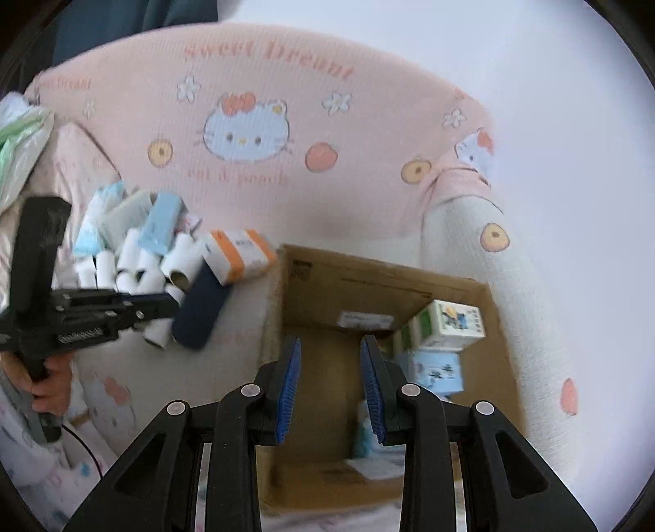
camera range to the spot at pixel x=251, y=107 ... 38.4 centimetres
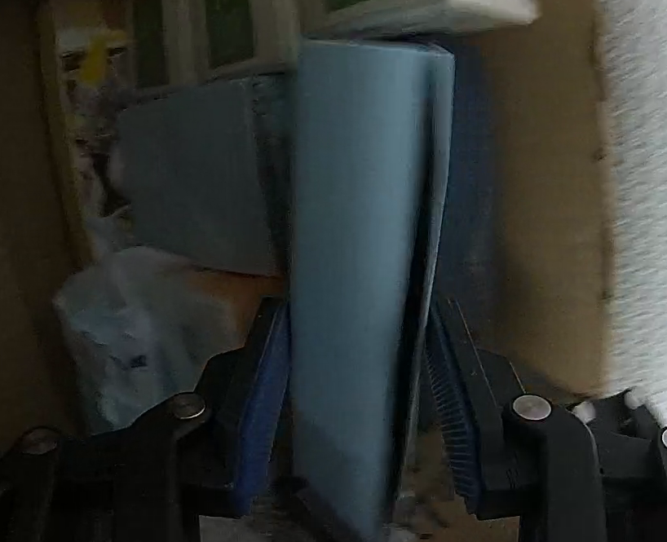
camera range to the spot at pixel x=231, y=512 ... 7.4 centimetres
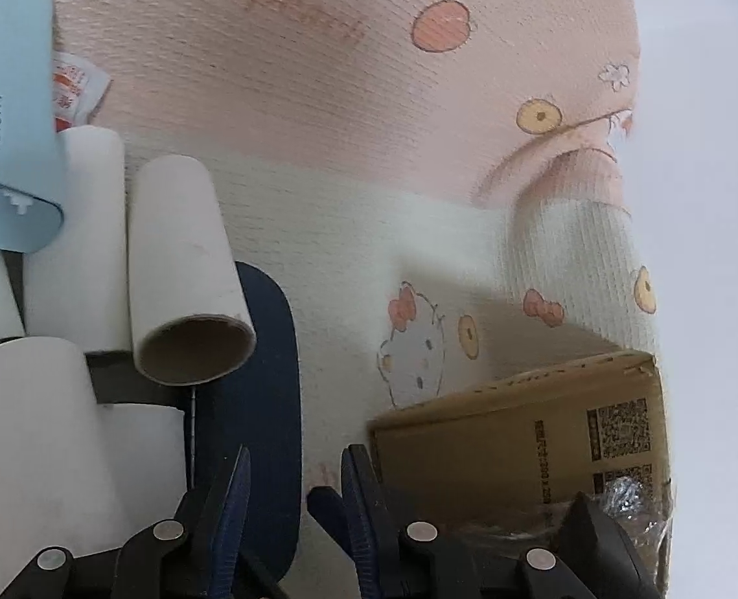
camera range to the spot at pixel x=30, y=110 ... 8.2 centimetres
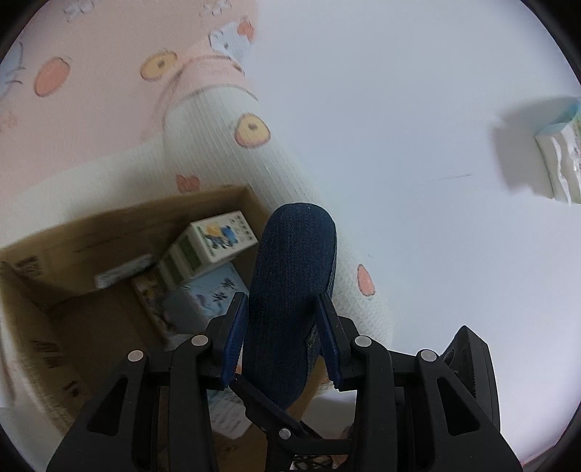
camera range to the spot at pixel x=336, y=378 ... 6.4 centimetres
